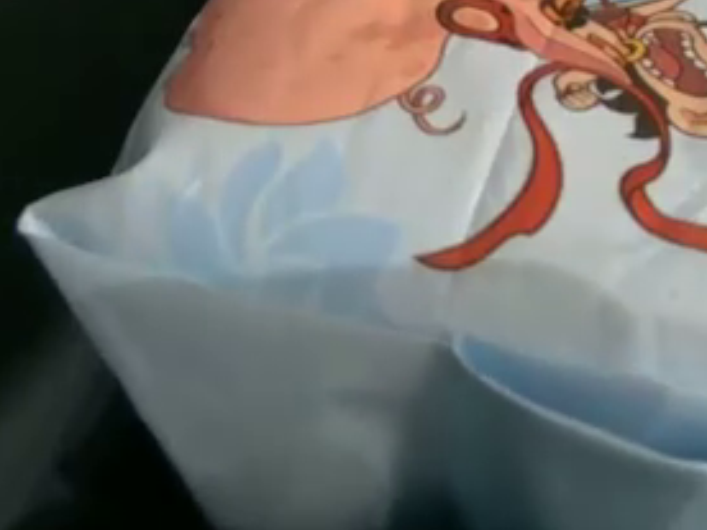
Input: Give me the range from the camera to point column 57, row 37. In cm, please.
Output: I'd estimate 25.0 cm.
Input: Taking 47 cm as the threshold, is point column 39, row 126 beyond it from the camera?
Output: no
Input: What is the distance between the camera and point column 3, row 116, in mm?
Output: 231 mm, roughly.
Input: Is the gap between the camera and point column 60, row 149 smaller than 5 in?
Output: no
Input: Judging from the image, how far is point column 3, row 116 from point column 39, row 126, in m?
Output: Roughly 0.009 m.
